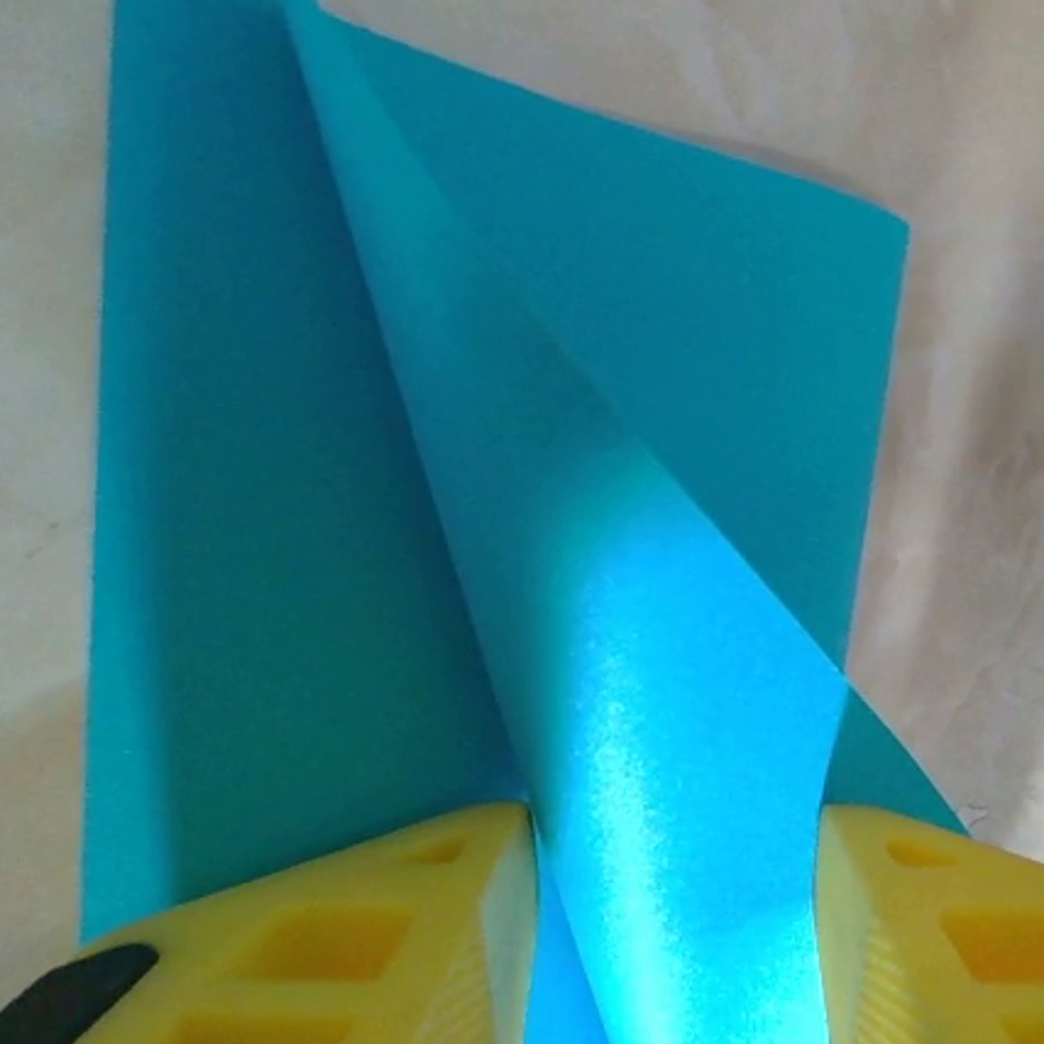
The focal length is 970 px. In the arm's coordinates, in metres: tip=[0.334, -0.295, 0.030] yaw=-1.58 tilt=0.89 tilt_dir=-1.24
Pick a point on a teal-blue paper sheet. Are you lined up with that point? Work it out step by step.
Teal-blue paper sheet: at (495, 380)
Going straight down, the gripper lands at: (674, 850)
Gap right in the image ≈ -0.017 m
Gap up in the image ≈ 0.046 m
Image right, in the arm's axes = (cos(yaw), sin(yaw)) = (cos(-1.58), sin(-1.58)) = (-0.009, -1.000)
Image up, in the arm's axes = (-sin(yaw), cos(yaw)) = (1.000, -0.009)
Move = gap right × image right + gap up × image up = -0.017 × (-0.009, -1.000) + 0.046 × (1.000, -0.009) = (0.046, 0.017) m
New position = tip + move = (0.334, -0.295) + (0.046, 0.017) = (0.380, -0.278) m
Length of the move = √(0.046² + 0.017²) = 0.049 m
Lined up (within 0.02 m)? 0.049 ≥ 0.02, so no
